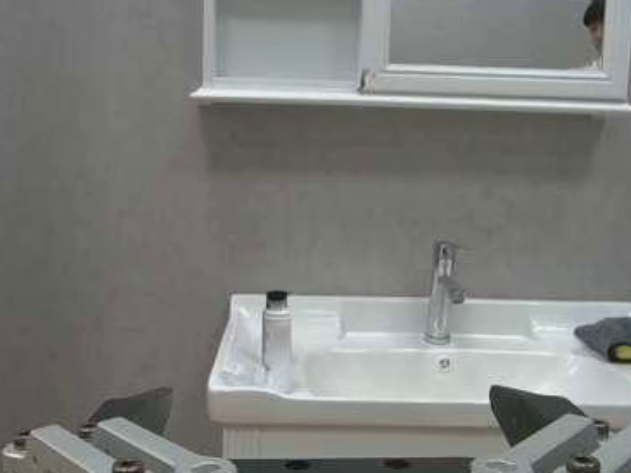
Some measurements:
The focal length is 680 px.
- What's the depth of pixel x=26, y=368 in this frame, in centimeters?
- 132.5 cm
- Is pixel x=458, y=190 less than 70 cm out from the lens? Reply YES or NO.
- NO
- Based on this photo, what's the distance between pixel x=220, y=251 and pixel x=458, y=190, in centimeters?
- 47.7 cm
